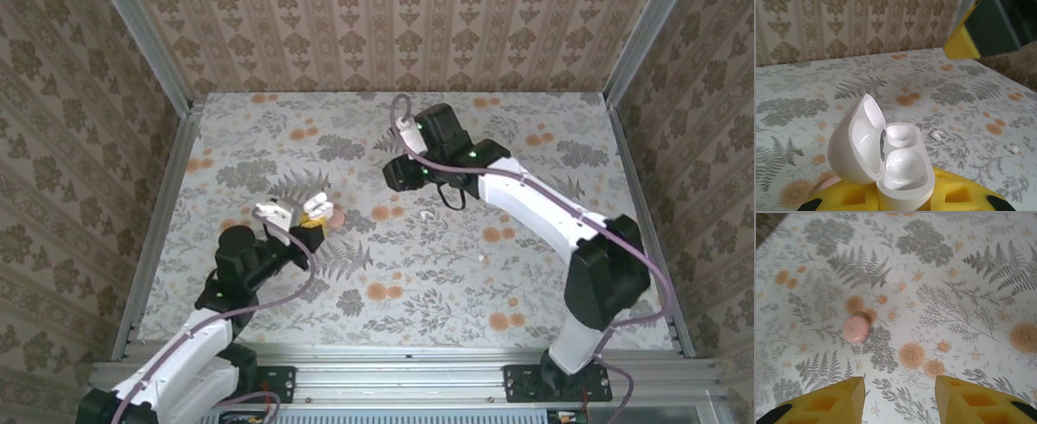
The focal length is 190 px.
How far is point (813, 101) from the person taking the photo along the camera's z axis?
0.401 meters

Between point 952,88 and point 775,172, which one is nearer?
point 775,172

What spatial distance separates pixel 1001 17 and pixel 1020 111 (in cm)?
44.7

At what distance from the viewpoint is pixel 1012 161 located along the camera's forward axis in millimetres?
351

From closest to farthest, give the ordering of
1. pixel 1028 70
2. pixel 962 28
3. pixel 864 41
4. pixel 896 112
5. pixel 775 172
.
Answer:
pixel 962 28 → pixel 775 172 → pixel 896 112 → pixel 864 41 → pixel 1028 70

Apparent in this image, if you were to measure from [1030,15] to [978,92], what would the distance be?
1.402 ft

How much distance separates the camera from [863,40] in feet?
2.030

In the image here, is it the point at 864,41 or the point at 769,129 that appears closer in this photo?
the point at 769,129

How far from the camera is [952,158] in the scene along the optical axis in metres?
0.333

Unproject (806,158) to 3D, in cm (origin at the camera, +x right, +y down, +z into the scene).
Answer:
(-14.0, 8.3, 28.9)

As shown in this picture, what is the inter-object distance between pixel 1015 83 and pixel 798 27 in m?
0.720

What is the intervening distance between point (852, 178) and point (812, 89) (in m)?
0.419

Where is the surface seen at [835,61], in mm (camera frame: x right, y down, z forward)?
(-186, -134, 568)

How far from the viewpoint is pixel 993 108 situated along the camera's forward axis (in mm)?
498

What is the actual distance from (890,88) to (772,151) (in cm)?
29.5

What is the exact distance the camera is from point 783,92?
16.12 inches

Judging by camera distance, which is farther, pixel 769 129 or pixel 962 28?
pixel 769 129

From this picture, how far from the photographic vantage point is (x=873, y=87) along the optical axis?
48.6cm

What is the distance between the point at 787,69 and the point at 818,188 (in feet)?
1.188

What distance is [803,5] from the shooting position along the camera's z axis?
0.464 metres

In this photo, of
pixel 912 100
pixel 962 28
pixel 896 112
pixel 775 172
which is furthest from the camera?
pixel 912 100

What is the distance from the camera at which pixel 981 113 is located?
47.1 cm

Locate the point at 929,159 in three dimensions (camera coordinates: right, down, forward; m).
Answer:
(0.060, 0.097, 0.324)
